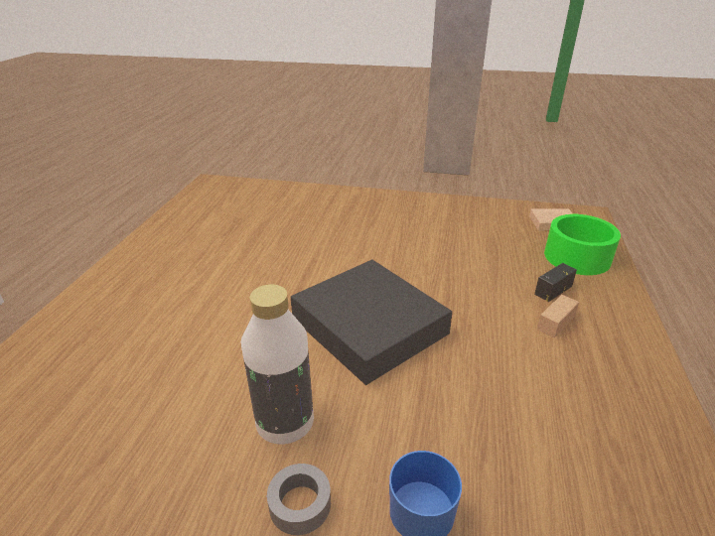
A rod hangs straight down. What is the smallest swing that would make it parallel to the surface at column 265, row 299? About 90°.
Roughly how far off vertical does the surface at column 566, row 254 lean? About 0°.
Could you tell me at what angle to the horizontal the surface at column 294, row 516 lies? About 2°.
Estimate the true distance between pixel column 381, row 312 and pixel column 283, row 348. About 0.185 m.
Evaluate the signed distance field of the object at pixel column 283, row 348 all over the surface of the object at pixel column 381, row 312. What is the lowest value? About 0.061 m.
